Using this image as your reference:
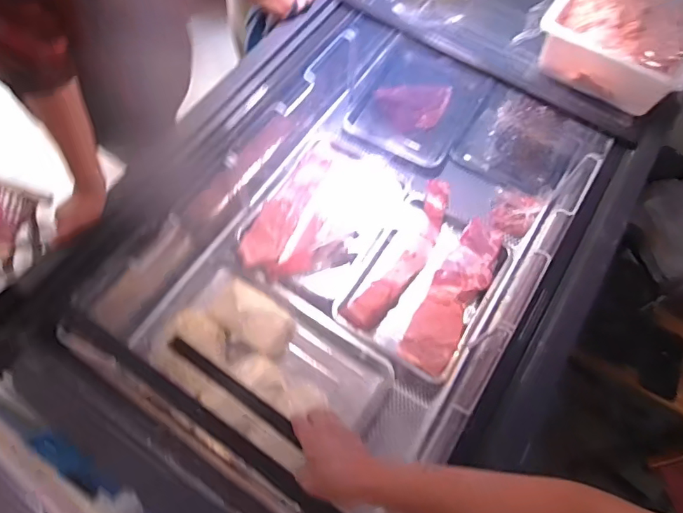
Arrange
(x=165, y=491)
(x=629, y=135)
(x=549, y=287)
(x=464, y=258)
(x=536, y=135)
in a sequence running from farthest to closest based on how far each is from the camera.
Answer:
(x=536, y=135), (x=464, y=258), (x=629, y=135), (x=549, y=287), (x=165, y=491)

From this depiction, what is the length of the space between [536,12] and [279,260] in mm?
796

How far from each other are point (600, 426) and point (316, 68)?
131.3 cm

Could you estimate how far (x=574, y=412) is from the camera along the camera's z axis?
59.79 inches

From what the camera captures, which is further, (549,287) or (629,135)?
(629,135)

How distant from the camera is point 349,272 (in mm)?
1196

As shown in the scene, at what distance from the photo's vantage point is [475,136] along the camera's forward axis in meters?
1.407

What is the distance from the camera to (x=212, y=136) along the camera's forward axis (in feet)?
3.349

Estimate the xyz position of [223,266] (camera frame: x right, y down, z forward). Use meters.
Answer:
(-0.281, 0.020, 1.197)

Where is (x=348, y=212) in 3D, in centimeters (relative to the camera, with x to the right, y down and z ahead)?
(1.9, -11.6, 126.9)

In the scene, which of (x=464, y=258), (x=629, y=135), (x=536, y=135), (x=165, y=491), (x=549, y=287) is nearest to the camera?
(x=165, y=491)

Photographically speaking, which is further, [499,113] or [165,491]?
[499,113]

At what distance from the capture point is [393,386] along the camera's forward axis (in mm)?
1129

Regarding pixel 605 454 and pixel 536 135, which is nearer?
pixel 536 135

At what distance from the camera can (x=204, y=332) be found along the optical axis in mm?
1082

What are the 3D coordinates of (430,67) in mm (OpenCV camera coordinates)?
(252, -537, 1375)

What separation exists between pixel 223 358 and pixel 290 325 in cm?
15.7

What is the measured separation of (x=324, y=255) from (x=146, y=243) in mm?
454

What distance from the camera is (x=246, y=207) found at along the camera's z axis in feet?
4.012

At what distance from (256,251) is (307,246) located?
14.6cm

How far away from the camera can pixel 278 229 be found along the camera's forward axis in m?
1.190

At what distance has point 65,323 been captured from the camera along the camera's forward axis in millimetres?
878

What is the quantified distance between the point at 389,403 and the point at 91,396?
1.985ft
